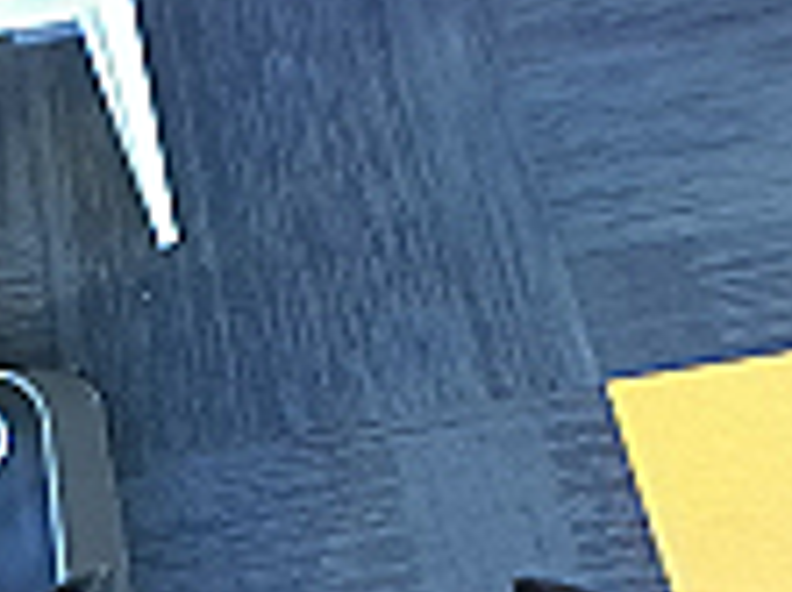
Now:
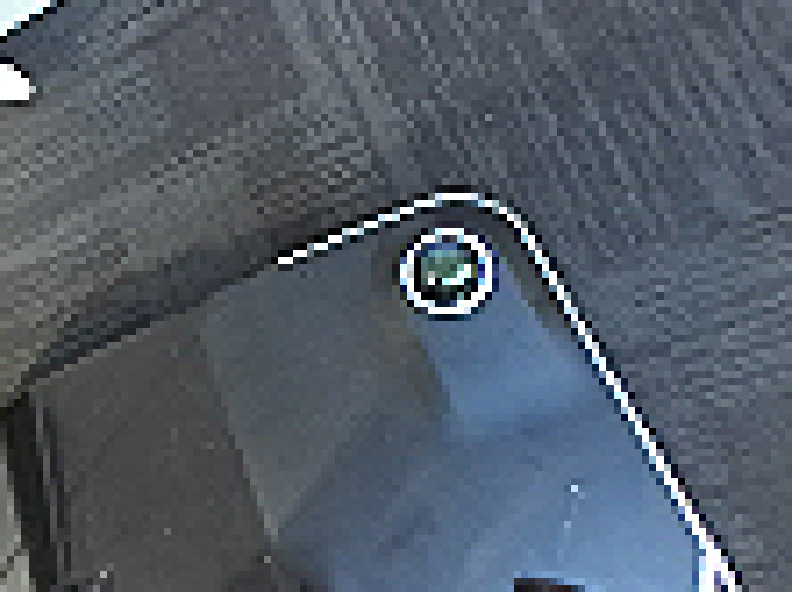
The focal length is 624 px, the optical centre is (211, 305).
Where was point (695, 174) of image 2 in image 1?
[278, 385]
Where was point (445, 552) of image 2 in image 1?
out of view
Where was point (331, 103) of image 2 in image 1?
[27, 243]
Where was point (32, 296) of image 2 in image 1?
out of view
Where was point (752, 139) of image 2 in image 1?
[321, 368]
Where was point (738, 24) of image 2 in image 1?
[332, 278]
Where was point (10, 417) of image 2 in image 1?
out of view
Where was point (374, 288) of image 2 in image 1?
out of view
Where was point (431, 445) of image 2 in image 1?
out of view
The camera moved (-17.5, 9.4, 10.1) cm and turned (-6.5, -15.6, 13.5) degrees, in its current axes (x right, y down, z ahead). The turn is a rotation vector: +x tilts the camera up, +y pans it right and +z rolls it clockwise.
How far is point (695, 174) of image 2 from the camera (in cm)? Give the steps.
Same point in image 1: (278, 385)
Lens distortion: small
Corrected for the turn = (278, 385) rotated by (6.5, 15.6, -13.5) degrees = (467, 277)
Parallax in x = 467 − 695 = -228 px
Pixels from centre = 467 − 211 = 256 px
Depth = (focal length × move right − pixels from centre × move ahead) / parallax = (624 × (-17.5) − 256 × 10.1) / (-228) = (-10920 − 2585.6) / (-228) = -13505.6 / (-228) = 59.2 cm
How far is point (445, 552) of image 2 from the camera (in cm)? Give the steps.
Same point in image 1: out of view, so can't triangulate
Estimated depth ≈ 37.1 cm
